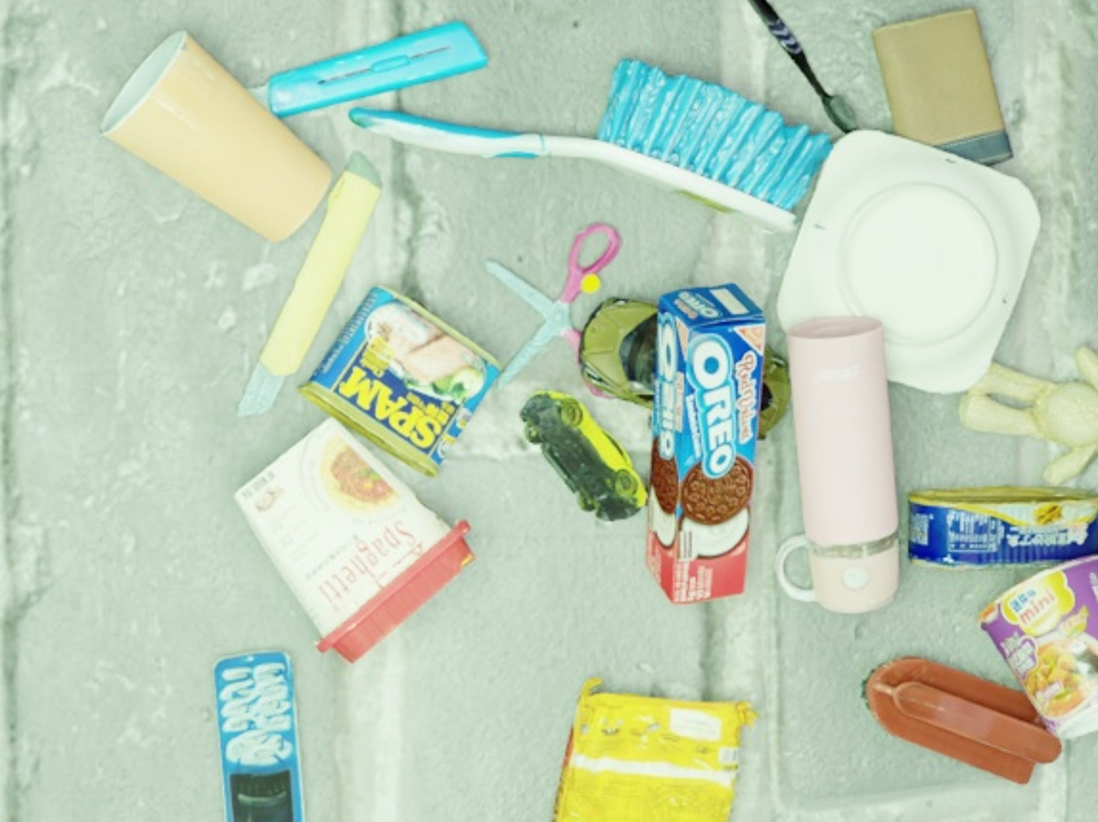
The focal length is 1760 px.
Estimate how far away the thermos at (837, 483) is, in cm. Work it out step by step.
Edge pixels: (837, 317), (837, 612)
Actual span across the line of sight ~ 20.2 cm
Span in pixels = 612 - 317 = 295 px
Depth = focal length * actual span / span in pixels = 1760 * 20.2 / 295 = 120.5 cm
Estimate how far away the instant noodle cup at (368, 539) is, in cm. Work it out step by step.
Edge pixels: (281, 454), (415, 611)
Actual span across the line of sight ~ 12.7 cm
Span in pixels = sqrt((415 - 281)**2 + (611 - 454)**2) = 206 px
Depth = focal length * actual span / span in pixels = 1760 * 12.7 / 206 = 108.5 cm
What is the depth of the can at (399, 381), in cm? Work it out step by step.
Edge pixels: (338, 334), (467, 420)
Actual span across the line of sight ~ 9.8 cm
Span in pixels = sqrt((467 - 338)**2 + (420 - 334)**2) = 155 px
Depth = focal length * actual span / span in pixels = 1760 * 9.8 / 155 = 111.3 cm
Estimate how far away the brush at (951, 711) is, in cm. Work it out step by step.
Edge pixels: (865, 679), (1061, 752)
Actual span across the line of sight ~ 14.7 cm
Span in pixels = sqrt((1061 - 865)**2 + (752 - 679)**2) = 209 px
Depth = focal length * actual span / span in pixels = 1760 * 14.7 / 209 = 123.8 cm
